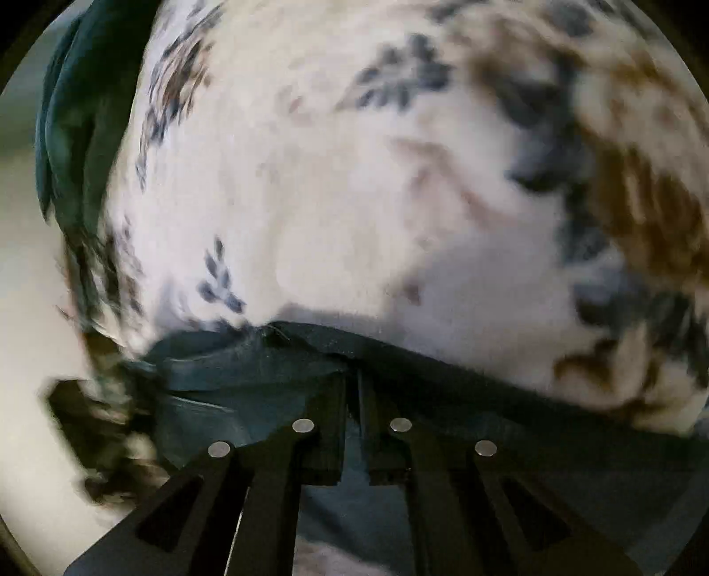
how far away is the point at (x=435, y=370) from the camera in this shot 10.2 cm
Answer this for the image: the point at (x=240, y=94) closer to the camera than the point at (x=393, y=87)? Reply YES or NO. NO
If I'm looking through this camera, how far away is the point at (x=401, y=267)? 10.3 cm
